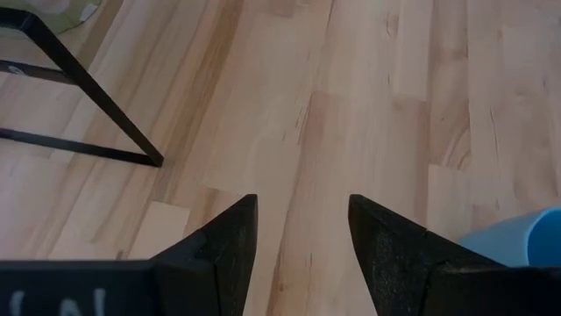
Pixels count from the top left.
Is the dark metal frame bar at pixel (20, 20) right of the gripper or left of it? left
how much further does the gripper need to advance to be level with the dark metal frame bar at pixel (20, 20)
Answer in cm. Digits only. 4.9
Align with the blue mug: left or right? right
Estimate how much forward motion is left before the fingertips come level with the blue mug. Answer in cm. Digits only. 6.4
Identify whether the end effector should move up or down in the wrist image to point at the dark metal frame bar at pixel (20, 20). up
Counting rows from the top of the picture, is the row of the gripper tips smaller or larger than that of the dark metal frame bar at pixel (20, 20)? larger
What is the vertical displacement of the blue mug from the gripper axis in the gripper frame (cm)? down by 6.1
